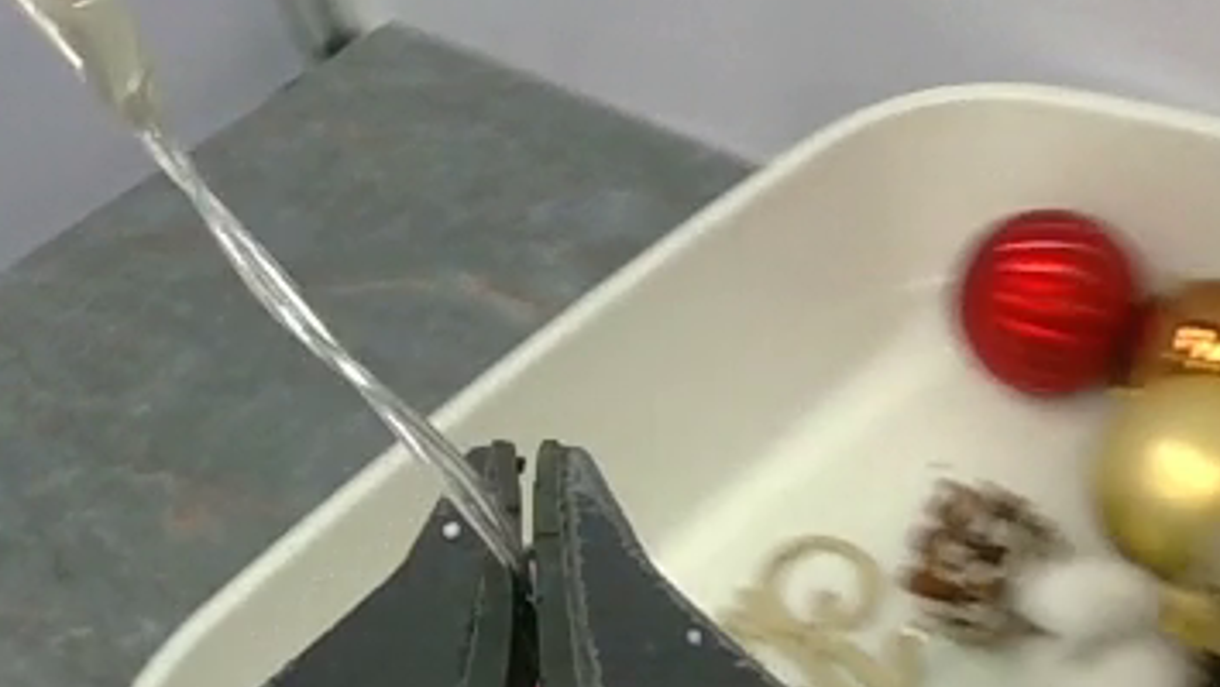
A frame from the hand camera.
Please say whether the red ball at (x=1053, y=283) is too wide for gripper fingers that open to 2 centimetres.
Answer:
yes
The red ball at (x=1053, y=283) is fixed in place; which horizontal direction should the white tray at (x=761, y=379) be shifted to reach it?
Answer:
right
